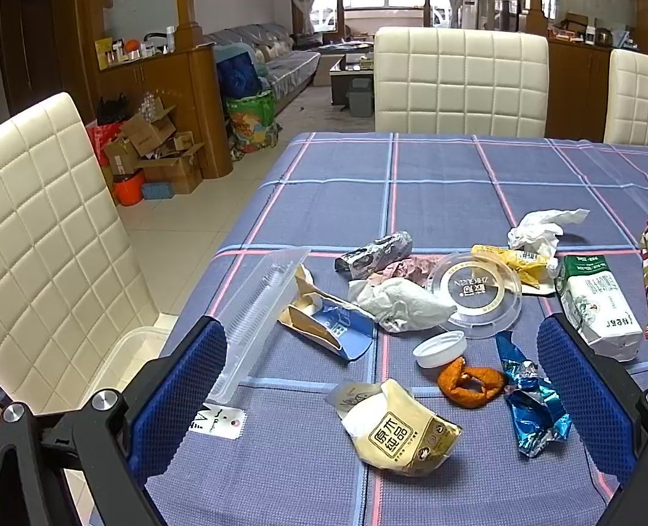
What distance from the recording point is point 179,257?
5.771 feet

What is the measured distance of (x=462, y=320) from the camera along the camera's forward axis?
0.970ft

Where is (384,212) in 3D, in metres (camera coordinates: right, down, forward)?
(0.074, -0.061, 0.456)

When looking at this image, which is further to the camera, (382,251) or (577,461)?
(382,251)

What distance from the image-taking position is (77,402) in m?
0.53

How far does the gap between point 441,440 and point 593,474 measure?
119mm

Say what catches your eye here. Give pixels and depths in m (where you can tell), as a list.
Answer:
- white cap (440, 350): 0.252 m
- clear plastic tray (260, 315)
- orange peel (469, 379): 0.249 m
- clear lid (475, 293)
- blue foil wrapper (534, 407): 0.212 m
- blue plaid tablecloth (445, 179): 0.509 m

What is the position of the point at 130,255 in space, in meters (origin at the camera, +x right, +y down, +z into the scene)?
(-0.380, -0.006, 0.677)

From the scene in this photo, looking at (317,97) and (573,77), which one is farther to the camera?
(317,97)

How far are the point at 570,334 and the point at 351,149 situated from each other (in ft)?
1.90

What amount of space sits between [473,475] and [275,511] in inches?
4.93

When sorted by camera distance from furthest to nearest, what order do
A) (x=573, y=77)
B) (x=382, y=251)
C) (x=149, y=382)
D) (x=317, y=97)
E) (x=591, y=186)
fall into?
(x=317, y=97)
(x=573, y=77)
(x=591, y=186)
(x=382, y=251)
(x=149, y=382)

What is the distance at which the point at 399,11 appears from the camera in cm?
457.2

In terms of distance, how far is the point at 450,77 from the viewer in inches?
27.79

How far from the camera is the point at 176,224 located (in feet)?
6.58

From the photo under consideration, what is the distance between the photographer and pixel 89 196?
564 mm

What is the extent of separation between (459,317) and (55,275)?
58.9 cm

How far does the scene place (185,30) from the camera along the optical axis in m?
1.89
